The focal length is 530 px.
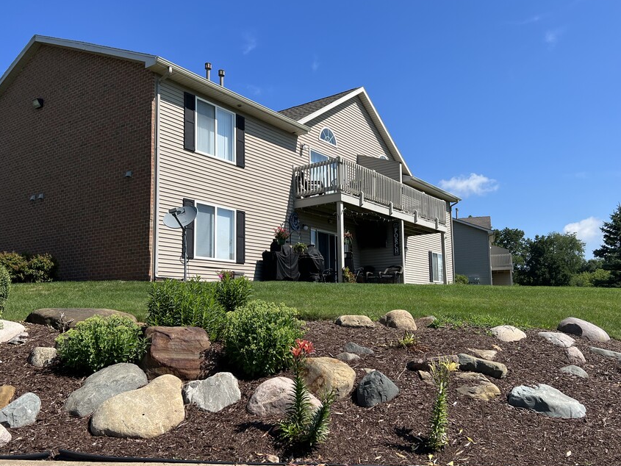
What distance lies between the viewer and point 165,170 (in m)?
12.6

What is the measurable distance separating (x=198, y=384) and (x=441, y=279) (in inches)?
888

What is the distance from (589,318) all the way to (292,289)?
5555 millimetres

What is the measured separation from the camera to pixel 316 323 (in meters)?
6.80

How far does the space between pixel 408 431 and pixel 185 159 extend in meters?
10.5

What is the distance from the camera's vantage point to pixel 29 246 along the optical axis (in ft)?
48.8

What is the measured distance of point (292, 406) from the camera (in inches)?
169

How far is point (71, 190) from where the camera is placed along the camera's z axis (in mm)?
14079

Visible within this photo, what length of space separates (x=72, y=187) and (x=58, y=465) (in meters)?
11.7

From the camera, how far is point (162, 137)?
12.7 meters

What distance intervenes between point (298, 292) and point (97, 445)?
678cm

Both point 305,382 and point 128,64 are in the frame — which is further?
point 128,64

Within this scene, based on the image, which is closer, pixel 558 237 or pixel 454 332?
pixel 454 332

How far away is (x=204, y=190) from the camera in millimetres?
13577

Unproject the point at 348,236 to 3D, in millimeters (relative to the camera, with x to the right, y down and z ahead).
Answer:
(1300, 115, 17943)

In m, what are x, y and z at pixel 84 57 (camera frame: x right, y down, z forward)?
(-6.16, -4.78, 14.58)

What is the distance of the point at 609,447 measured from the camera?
389cm

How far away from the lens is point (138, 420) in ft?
13.5

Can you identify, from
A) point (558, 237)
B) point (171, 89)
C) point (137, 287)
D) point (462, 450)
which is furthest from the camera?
point (558, 237)

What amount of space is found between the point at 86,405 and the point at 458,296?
8.41 meters

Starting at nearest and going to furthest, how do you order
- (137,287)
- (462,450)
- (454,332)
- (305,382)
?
1. (462,450)
2. (305,382)
3. (454,332)
4. (137,287)

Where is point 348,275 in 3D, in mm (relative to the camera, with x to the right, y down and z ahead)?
(1223, 1375, 16859)

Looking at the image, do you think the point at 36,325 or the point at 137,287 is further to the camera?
the point at 137,287
